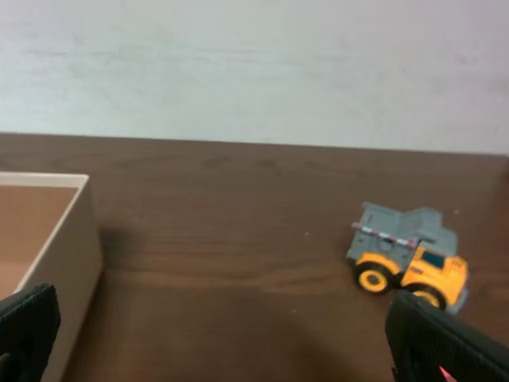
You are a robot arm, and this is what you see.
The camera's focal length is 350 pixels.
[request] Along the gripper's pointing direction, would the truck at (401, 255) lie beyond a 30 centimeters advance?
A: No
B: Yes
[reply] A
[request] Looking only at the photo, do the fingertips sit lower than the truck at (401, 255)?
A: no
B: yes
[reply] B
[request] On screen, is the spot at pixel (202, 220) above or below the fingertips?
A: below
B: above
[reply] B
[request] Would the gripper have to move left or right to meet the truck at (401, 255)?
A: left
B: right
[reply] B
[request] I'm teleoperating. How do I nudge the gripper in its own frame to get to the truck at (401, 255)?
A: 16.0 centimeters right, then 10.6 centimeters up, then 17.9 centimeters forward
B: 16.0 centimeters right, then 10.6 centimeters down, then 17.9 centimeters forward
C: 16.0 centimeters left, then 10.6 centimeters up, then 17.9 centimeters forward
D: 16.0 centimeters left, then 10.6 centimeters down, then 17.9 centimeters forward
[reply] B
